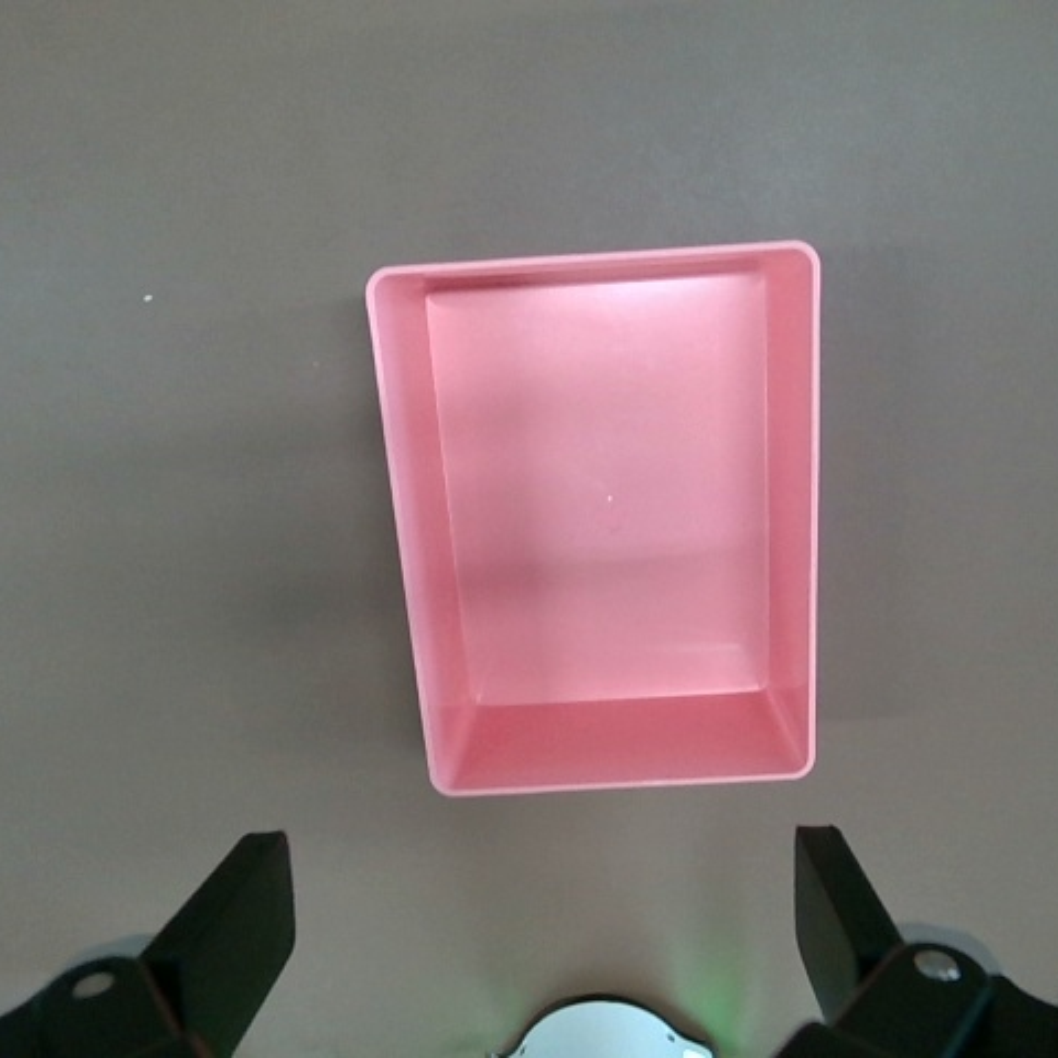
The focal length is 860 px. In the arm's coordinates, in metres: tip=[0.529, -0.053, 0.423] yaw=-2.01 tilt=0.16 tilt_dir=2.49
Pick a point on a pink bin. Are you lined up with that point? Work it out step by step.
Pink bin: at (602, 424)
Where the gripper would land: (598, 448)
Offset right in the image ≈ 0.004 m
Offset up in the image ≈ 0.016 m
Image right, in the arm's axes = (cos(yaw), sin(yaw)) = (cos(-2.01), sin(-2.01)) = (-0.425, -0.905)
Image up, in the arm's axes = (-sin(yaw), cos(yaw)) = (0.905, -0.425)
Move = offset right * image right + offset up * image up = 0.004 * (-0.425, -0.905) + 0.016 * (0.905, -0.425) = (0.013, -0.010) m
Goal = tip + move = (0.529, -0.053) + (0.013, -0.010) = (0.542, -0.063) m
Distance to move = sqrt(0.013^2 + (-0.010)^2) = 0.016 m
Lined up (within 0.02 m)? 0.016 < 0.02, so yes
